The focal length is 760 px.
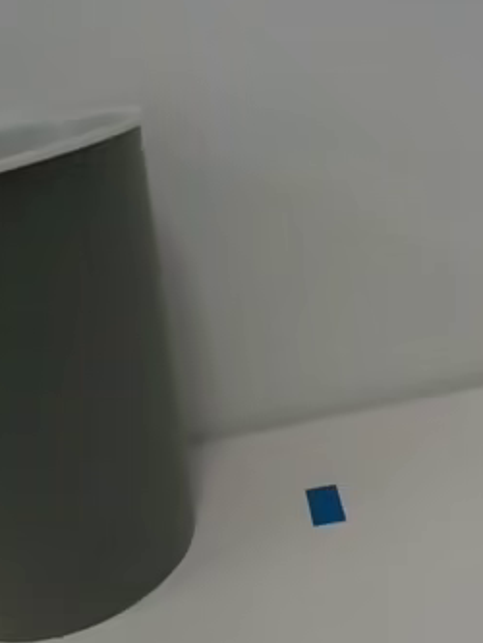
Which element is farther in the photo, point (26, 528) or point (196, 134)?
point (196, 134)

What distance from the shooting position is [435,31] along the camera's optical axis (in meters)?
0.453

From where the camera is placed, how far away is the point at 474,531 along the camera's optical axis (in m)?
0.392

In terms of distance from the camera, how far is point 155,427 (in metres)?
0.375

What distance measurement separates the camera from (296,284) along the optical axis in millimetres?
503

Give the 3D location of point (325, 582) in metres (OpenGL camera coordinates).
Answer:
(0.043, -0.133, -0.375)

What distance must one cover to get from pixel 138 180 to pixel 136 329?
6.6 centimetres

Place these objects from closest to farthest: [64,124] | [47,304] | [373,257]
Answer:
[47,304] < [64,124] < [373,257]

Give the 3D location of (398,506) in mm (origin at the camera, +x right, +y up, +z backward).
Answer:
(89, -105, -423)

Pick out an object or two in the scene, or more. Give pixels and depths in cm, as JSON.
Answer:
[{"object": "large gray tapered bin", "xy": [4, 398], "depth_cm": 31.2}]

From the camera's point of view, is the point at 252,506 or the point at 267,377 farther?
the point at 267,377

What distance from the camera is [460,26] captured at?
1.487ft

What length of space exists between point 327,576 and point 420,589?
0.156 feet

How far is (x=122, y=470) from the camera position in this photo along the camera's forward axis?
14.07 inches

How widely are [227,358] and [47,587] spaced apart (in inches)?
8.27

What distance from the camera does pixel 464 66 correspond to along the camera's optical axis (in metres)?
0.462

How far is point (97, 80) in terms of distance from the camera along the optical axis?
0.440 m

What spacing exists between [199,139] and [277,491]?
0.708 feet
